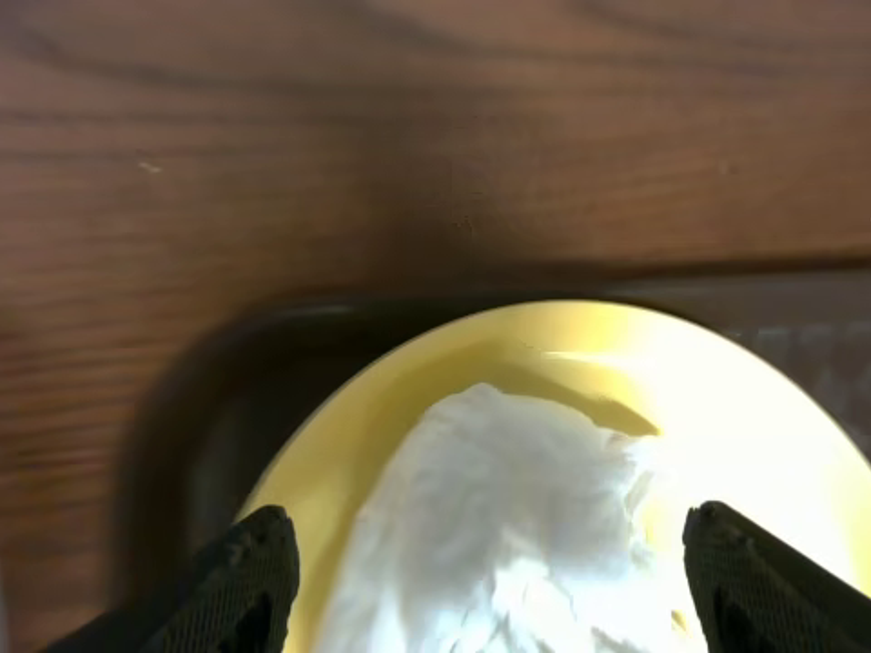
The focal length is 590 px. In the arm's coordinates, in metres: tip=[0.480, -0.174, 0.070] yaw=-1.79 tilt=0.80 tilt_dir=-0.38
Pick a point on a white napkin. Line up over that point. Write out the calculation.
White napkin: pixel (501, 561)
Where the gripper would land: (453, 534)
Offset right in the image ≈ 0.010 m
Offset up in the image ≈ -0.005 m
Image right, in the arm's axes = (cos(yaw), sin(yaw)) = (cos(-1.79), sin(-1.79)) = (-0.217, -0.976)
Image up, in the arm's axes = (-sin(yaw), cos(yaw)) = (0.976, -0.217)
Move = offset right * image right + offset up * image up = 0.010 * (-0.217, -0.976) + (-0.005) * (0.976, -0.217) = (-0.007, -0.009) m
New position = tip + move = (0.480, -0.174) + (-0.007, -0.009) = (0.473, -0.183) m
Distance to move = sqrt((-0.007)^2 + (-0.009)^2) = 0.011 m
Already lined up (within 0.02 m)? 0.011 < 0.02, so yes
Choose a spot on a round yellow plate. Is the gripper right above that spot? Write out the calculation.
Round yellow plate: pixel (614, 360)
Where the gripper would land: (453, 534)
Offset right in the image ≈ 0.048 m
Offset up in the image ≈ 0.049 m
Image right, in the arm's axes = (cos(yaw), sin(yaw)) = (cos(-1.79), sin(-1.79)) = (-0.217, -0.976)
Image up, in the arm's axes = (-sin(yaw), cos(yaw)) = (0.976, -0.217)
Move = offset right * image right + offset up * image up = 0.048 * (-0.217, -0.976) + 0.049 * (0.976, -0.217) = (0.037, -0.057) m
New position = tip + move = (0.480, -0.174) + (0.037, -0.057) = (0.517, -0.231) m
Distance to move = sqrt(0.037^2 + (-0.057)^2) = 0.068 m
Lined up (within 0.02 m)? 0.068 >= 0.02, so no
